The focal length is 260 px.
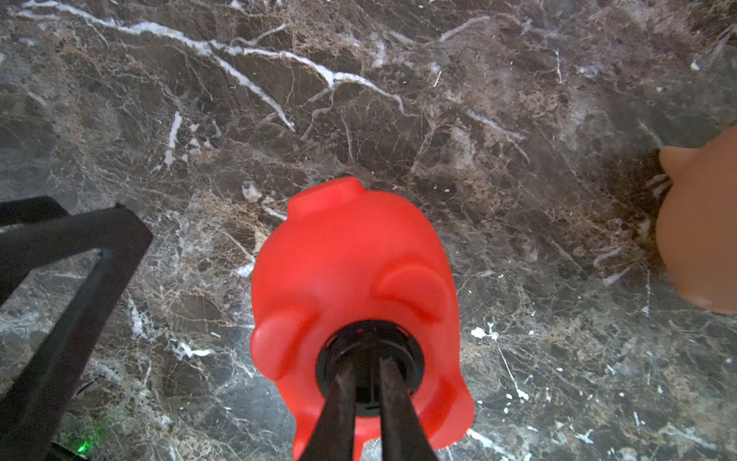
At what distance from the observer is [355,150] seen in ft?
0.65

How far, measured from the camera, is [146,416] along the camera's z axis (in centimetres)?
20.1

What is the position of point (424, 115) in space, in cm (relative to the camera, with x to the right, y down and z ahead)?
(4.4, -8.2, 19.9)

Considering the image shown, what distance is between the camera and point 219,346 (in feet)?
0.66

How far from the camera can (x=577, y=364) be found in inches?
7.83

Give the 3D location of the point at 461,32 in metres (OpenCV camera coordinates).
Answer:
(0.073, -0.141, 0.198)

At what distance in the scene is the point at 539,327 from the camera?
0.652 ft

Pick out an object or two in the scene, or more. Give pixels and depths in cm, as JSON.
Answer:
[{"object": "round black plug", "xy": [411, 355], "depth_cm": 10.0}, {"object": "red piggy bank", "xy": [350, 256], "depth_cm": 9.8}]

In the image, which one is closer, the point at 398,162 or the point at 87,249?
the point at 87,249

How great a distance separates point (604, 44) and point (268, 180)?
277 mm

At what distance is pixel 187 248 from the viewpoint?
19.9 centimetres

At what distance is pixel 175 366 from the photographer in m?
0.20

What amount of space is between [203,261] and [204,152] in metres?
0.08

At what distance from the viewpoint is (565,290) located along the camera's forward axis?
199 mm

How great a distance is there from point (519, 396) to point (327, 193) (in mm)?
209

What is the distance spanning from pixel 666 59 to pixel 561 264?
0.553ft

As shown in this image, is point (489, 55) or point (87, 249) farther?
point (489, 55)
